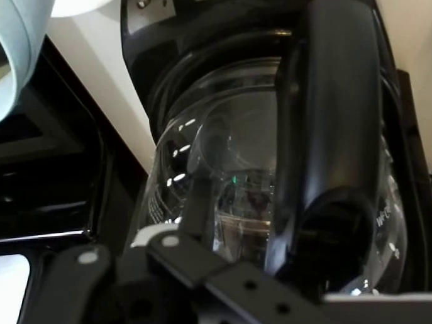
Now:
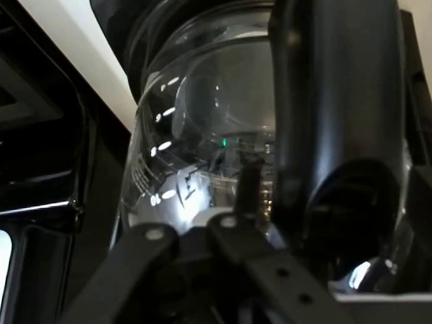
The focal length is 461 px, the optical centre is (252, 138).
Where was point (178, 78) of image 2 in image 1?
[194, 120]
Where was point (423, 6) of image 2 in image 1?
[419, 68]
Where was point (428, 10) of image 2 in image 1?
[424, 71]
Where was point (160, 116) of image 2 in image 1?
[177, 152]
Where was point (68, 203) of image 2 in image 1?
[82, 232]
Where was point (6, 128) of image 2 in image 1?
[29, 159]
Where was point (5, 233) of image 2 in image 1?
[24, 258]
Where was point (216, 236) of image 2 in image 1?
on the gripper
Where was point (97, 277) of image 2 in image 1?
on the gripper
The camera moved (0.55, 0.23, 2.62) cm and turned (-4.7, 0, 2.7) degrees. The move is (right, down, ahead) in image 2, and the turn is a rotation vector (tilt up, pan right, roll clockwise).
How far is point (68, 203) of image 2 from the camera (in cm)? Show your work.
Same point in image 1: (82, 232)
Lens distortion: small
Corrected for the turn = (82, 232) rotated by (4.7, 0, -2.7) degrees = (88, 201)
Parallax in x = 88 - 68 = 20 px
Pixels from centre = 88 - 252 = -164 px
Depth = (focal length * move right - pixels from centre * move ahead) / parallax = (461 * 0.55 - (-164) * 2.62) / 20 = (253.55 - (-429.68)) / 20 = 683.23 / 20 = 34.2 cm
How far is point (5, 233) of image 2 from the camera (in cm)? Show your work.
Same point in image 1: (24, 258)
Lens distortion: small
Corrected for the turn = (24, 258) rotated by (4.7, 0, -2.7) degrees = (33, 229)
Parallax in x = 33 - 5 = 28 px
Pixels from centre = 33 - 252 = -219 px
Depth = (focal length * move right - pixels from centre * move ahead) / parallax = (461 * 0.55 - (-219) * 2.62) / 28 = (253.55 - (-573.78)) / 28 = 827.33 / 28 = 29.5 cm
